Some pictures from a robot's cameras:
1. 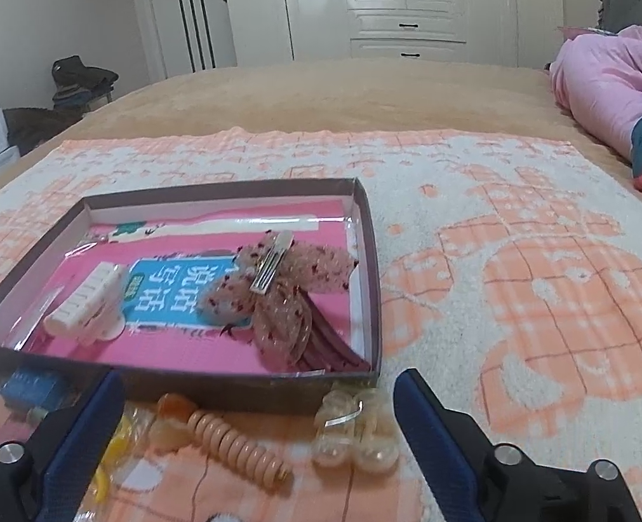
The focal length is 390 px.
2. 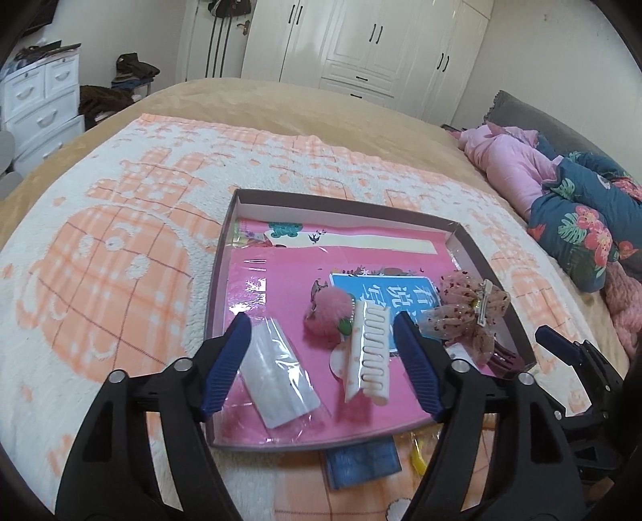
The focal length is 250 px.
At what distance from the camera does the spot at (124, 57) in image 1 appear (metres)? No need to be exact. 2.6 m
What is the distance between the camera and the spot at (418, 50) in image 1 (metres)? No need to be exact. 2.3 m
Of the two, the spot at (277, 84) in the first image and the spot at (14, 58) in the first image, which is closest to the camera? the spot at (277, 84) in the first image
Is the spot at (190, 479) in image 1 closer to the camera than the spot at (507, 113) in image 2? yes
